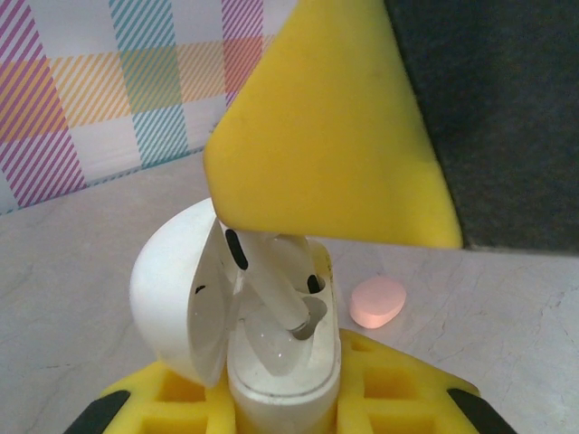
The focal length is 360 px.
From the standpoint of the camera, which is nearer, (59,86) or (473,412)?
(473,412)

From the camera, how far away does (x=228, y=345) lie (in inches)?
2.46

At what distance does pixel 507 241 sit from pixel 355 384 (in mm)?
39

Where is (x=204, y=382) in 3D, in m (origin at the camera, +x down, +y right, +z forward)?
(0.026, -0.013, 0.057)

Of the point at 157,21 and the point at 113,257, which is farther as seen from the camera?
the point at 157,21

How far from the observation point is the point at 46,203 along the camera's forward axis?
46.5 centimetres

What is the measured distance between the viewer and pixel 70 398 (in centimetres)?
26.7

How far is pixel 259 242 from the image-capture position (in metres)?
0.064

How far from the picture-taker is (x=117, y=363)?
0.292m

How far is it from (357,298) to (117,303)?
0.231 metres

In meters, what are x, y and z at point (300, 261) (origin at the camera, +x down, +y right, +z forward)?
(0.009, 0.004, 0.076)

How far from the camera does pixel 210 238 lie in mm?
65

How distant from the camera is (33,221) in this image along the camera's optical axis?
1.420 ft

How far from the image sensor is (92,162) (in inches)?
20.25

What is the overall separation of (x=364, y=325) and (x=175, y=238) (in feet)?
0.987

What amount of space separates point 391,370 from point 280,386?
2.4 centimetres

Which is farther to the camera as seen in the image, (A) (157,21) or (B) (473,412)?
(A) (157,21)

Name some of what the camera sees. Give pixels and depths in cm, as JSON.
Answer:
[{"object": "pale pink pebble-shaped case", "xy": [377, 301], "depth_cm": 33.2}, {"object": "white charging case", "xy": [285, 371], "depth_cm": 5.8}]
